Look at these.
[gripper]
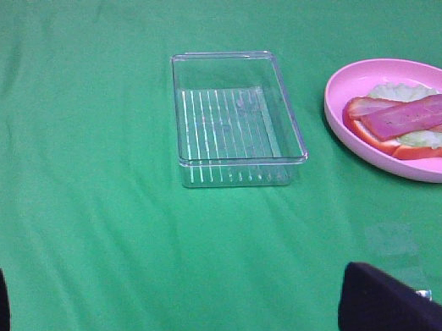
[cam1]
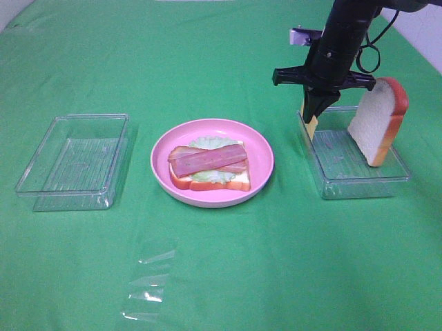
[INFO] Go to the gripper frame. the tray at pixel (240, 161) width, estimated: 142 mm.
